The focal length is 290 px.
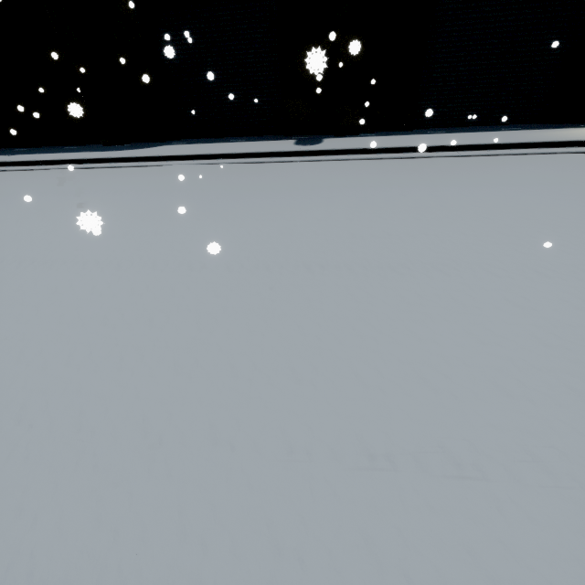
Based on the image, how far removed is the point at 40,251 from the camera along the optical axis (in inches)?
218

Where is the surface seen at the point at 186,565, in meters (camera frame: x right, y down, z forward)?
(-0.67, 1.73, 1.85)

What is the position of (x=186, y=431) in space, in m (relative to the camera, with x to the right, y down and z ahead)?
(-0.92, 1.21, 2.54)

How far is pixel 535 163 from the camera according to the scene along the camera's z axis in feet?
26.4

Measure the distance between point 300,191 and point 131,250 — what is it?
4.14 m

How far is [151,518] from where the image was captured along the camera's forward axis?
2.06 metres

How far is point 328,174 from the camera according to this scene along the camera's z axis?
27.5ft

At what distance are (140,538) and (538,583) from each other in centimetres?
248

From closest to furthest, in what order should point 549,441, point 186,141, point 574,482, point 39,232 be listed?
point 574,482
point 549,441
point 39,232
point 186,141

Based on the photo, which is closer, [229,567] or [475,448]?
[229,567]

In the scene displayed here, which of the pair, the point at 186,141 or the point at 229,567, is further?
the point at 186,141

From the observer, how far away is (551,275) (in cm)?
399

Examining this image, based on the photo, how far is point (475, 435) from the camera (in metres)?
2.37

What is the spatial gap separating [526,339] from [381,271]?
188cm

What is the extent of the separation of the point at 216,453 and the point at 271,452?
1.50ft

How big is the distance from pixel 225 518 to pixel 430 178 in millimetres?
8188

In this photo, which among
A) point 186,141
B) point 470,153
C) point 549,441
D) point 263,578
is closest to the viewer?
point 263,578

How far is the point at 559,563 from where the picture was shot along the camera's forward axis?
1.76 metres

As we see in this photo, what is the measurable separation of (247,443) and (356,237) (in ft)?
12.7

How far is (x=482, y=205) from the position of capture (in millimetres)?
6027

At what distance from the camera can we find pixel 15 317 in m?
3.96

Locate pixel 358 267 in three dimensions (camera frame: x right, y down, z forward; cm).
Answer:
(101, -38, 444)
